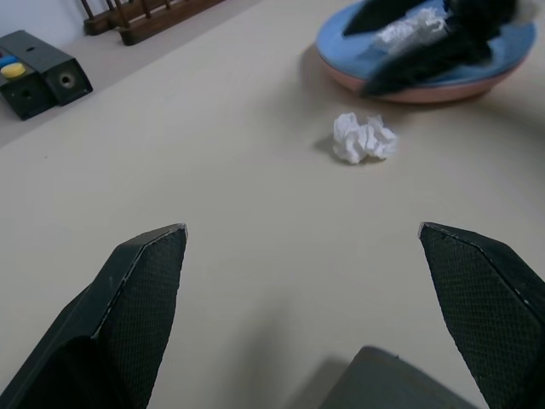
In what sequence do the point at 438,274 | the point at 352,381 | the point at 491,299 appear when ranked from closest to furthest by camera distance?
the point at 491,299, the point at 438,274, the point at 352,381

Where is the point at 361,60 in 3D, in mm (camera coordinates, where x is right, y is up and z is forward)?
(86, 139, 321)

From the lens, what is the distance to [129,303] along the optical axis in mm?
65

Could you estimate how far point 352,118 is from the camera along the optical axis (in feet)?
0.842

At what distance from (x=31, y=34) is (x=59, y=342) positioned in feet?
1.689

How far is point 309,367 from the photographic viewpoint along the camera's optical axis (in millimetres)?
152

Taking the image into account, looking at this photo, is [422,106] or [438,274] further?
[422,106]

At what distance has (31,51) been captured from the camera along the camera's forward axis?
1.259 feet

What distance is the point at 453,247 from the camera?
0.083 meters

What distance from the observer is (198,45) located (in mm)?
432

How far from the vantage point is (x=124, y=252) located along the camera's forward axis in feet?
0.239

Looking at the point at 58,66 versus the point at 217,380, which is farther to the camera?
the point at 58,66

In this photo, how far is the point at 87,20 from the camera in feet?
1.642

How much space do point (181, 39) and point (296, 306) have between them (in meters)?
0.418

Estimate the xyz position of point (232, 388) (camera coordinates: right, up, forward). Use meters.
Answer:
(-0.017, -0.081, 0.148)

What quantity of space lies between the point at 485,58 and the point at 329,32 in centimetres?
16.6

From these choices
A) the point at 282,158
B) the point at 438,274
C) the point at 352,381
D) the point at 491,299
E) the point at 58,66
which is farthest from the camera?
the point at 58,66

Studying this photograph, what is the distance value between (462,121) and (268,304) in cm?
21.0

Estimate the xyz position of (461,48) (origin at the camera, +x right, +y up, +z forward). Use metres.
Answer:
(0.129, 0.106, 0.225)

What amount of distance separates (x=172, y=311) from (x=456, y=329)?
0.072 meters

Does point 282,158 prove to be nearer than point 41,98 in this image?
Yes

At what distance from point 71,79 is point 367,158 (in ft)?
1.077

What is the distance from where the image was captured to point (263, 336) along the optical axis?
16.4 centimetres
